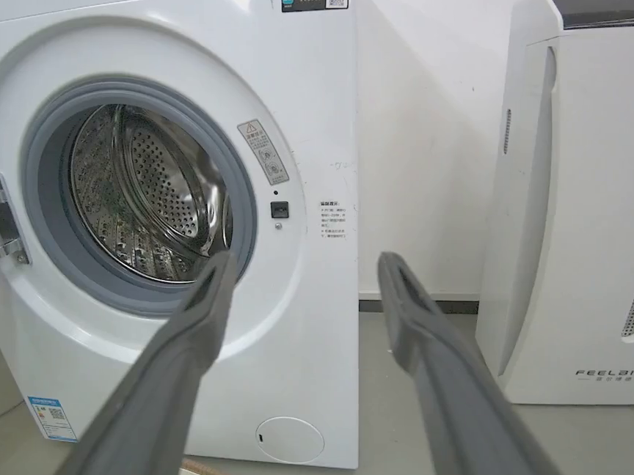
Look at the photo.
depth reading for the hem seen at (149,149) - Not in frame.
depth to the spot at pixel (219,46) - 37.7 cm.
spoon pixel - No spoon in view.
distance the spot at pixel (194,200) to the spot at pixel (621,45) - 81.0 cm.
depth to the machine seen at (302,92) - 38.6 cm.
